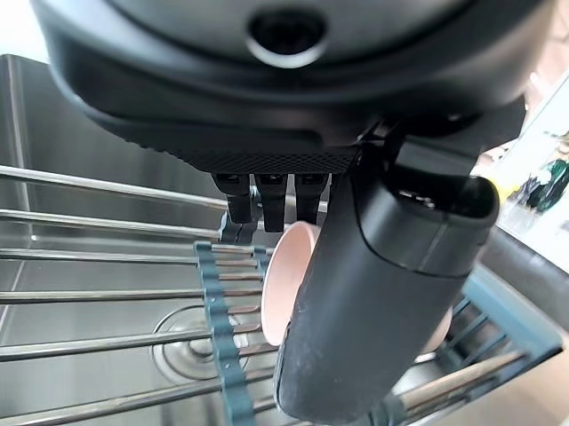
(1) What depth would a depth sensor at the camera report for pixel [420, 331]? [m] Answer in JSON.
Solution: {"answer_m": 0.072}
(2) what's the real distance pixel [465, 243] to pixel [109, 71]
[m] Answer in JSON.
Solution: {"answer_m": 0.075}
(3) what is distance of pixel [109, 71] to the camera
[m] Answer in JSON.
Solution: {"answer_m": 0.047}
(4) Pixel [339, 368] nearer to the lens than pixel [465, 243]? Answer in JSON.
Solution: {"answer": false}
(5) For this image, determine the depth of pixel [434, 24]. [m] Answer in JSON.
Solution: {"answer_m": 0.043}
(6) What is the true 3D distance from pixel [434, 24] to pixel [232, 145]? [m] Answer in JSON.
Solution: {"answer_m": 0.047}
